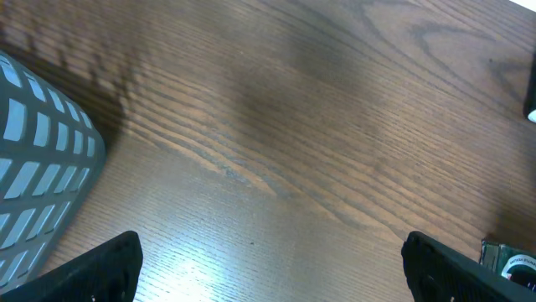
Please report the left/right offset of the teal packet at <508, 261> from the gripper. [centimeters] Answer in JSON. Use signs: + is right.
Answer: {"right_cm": 24.7}
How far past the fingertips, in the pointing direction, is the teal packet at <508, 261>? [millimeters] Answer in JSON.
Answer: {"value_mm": 130}
